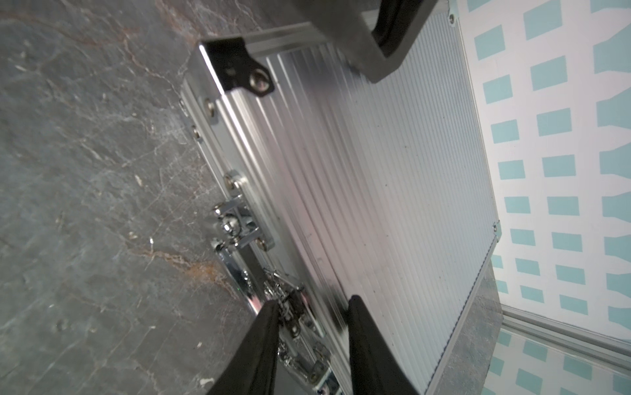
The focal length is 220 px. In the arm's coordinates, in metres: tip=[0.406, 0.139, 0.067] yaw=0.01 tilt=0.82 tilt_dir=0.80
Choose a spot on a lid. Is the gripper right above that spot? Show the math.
Lid: at (392, 171)
Spot straight below the gripper: (311, 317)
Error right in the image ≈ 0.051 m
Error up in the image ≈ 0.064 m
Image right, in the arm's axes = (cos(yaw), sin(yaw)) = (cos(0.01), sin(0.01)) = (1.000, 0.010)
Image up, in the arm's axes = (-sin(yaw), cos(yaw)) = (-0.010, 1.000)
Move = error right × image right + error up × image up = 0.051 × (1.000, 0.010) + 0.064 × (-0.010, 1.000) = (0.050, 0.065) m
New position = tip + move = (0.406, 0.139) + (0.050, 0.065) = (0.456, 0.204) m
Distance to move = √(0.050² + 0.065²) = 0.082 m
Lined up (within 0.02 m)? 0.082 ≥ 0.02, so no
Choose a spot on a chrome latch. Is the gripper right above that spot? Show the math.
Chrome latch: at (290, 302)
Spot straight below the gripper: (311, 317)
Error right in the image ≈ -0.007 m
Error up in the image ≈ 0.005 m
Image right, in the arm's axes = (cos(yaw), sin(yaw)) = (cos(0.01), sin(0.01)) = (1.000, 0.010)
Image up, in the arm's axes = (-sin(yaw), cos(yaw)) = (-0.010, 1.000)
Move = error right × image right + error up × image up = -0.007 × (1.000, 0.010) + 0.005 × (-0.010, 1.000) = (-0.007, 0.005) m
New position = tip + move = (0.406, 0.139) + (-0.007, 0.005) = (0.399, 0.144) m
Distance to move = √((-0.007)² + 0.005²) = 0.009 m
Lined up (within 0.02 m)? 0.009 < 0.02, so yes
